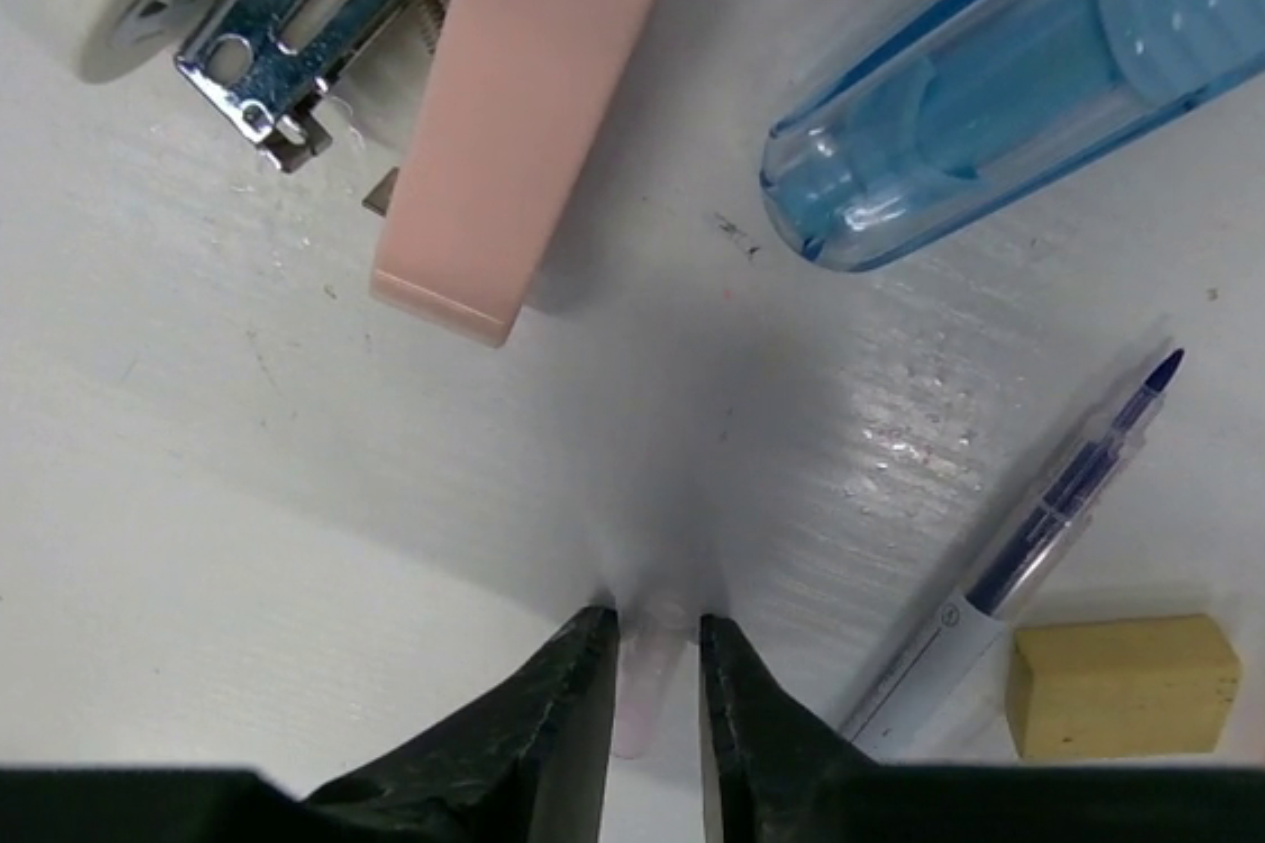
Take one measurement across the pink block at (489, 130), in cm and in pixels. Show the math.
Physical size ≈ 1.5 cm
Edges: (423, 102), (580, 168)
Size in the image = sqrt((580 - 423)^2 + (168 - 102)^2) = 170 px
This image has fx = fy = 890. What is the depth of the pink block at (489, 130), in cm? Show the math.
Depth = focal length * physical size / size in the image = 890 * 1.5 / 170 = 7.9 cm
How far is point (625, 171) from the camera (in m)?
0.105
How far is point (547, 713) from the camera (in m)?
0.098
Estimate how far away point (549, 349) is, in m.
0.119
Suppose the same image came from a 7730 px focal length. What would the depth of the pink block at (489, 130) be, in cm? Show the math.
Depth = focal length * physical size / size in the image = 7730 * 1.5 / 170 = 68.2 cm
